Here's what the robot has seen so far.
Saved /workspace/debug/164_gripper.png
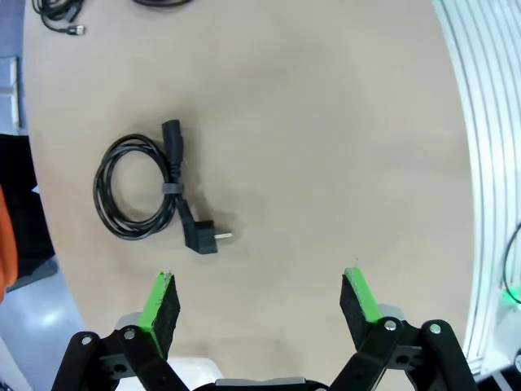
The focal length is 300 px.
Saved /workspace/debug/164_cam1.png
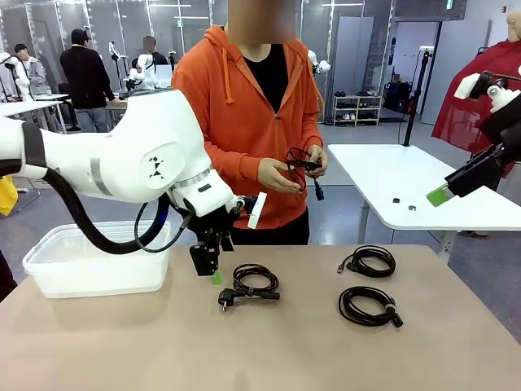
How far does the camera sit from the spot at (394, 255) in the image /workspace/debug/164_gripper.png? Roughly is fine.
It's roughly 31 centimetres from the lens.

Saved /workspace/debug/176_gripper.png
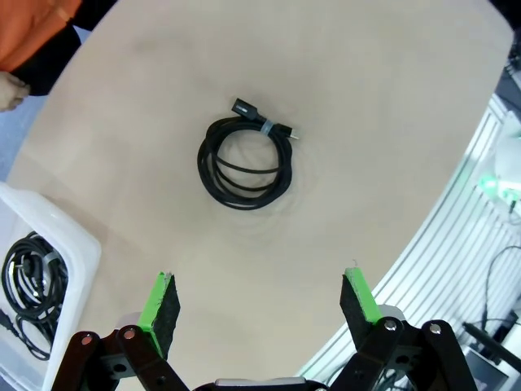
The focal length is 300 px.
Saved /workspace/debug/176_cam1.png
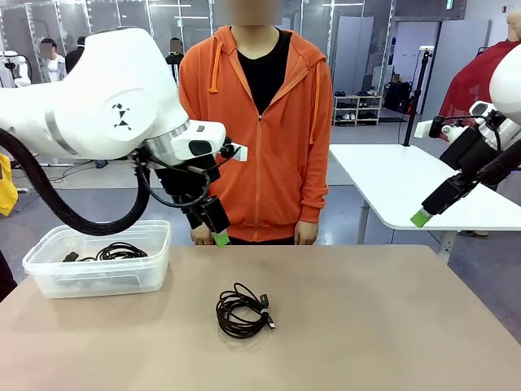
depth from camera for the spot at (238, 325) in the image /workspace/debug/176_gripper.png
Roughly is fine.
Estimated at 42 centimetres.

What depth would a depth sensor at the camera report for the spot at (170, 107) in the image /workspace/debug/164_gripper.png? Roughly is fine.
It's 32 centimetres away.

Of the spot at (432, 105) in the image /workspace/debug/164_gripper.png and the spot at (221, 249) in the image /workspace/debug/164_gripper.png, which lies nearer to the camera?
I'd say the spot at (432, 105) in the image /workspace/debug/164_gripper.png.

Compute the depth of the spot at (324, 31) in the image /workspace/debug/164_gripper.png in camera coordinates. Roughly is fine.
28 centimetres or so.

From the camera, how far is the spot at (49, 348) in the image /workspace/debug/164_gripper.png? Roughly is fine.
174 centimetres from the camera.

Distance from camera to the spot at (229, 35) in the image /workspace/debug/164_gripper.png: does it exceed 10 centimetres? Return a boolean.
True

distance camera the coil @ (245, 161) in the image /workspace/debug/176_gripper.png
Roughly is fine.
Close to 39 centimetres.

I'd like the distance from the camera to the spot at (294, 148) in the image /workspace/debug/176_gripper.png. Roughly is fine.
39 centimetres.

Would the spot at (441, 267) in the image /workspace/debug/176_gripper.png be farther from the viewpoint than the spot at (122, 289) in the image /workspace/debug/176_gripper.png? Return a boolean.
True

